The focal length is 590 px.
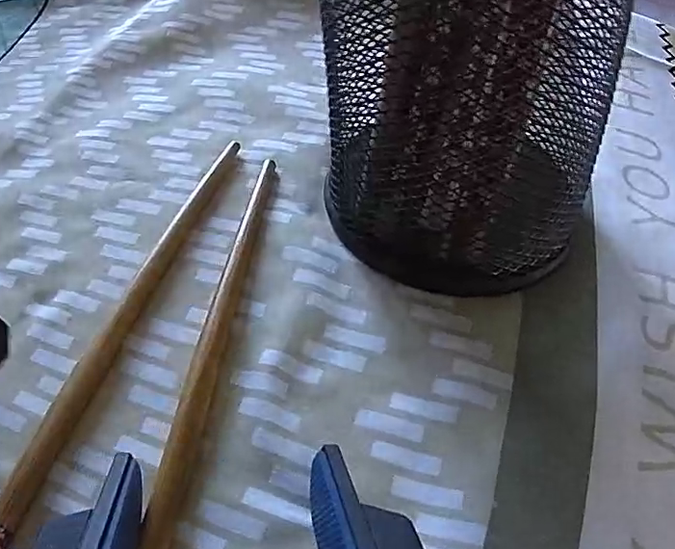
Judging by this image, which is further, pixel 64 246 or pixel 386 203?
pixel 64 246

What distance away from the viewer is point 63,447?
0.130 m

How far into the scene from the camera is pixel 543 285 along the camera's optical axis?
16.3cm

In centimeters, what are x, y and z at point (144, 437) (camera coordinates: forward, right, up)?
(13.2, -4.5, -3.9)

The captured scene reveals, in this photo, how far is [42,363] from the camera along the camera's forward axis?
0.479 ft

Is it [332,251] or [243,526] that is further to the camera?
[332,251]

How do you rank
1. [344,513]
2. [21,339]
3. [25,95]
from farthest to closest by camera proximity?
[25,95], [21,339], [344,513]

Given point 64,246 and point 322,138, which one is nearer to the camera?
point 64,246

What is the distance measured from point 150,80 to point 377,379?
0.175 meters

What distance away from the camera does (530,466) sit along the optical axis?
12.6 cm

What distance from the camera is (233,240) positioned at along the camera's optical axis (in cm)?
17.5

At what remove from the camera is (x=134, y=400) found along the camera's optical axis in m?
0.139

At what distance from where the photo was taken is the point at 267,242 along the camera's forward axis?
17.4 cm

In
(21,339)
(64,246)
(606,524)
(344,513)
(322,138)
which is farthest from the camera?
(322,138)

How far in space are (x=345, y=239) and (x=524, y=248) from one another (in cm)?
5.2

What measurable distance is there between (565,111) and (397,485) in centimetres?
9.1

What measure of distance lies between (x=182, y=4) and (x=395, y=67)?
19.7cm

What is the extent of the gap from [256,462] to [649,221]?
148mm

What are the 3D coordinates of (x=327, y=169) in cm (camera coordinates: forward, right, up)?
(19.6, -0.3, 3.5)

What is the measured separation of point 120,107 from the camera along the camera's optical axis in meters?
0.229

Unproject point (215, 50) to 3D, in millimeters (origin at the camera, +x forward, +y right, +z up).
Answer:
(255, -53, 104)

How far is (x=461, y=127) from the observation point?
0.126 meters
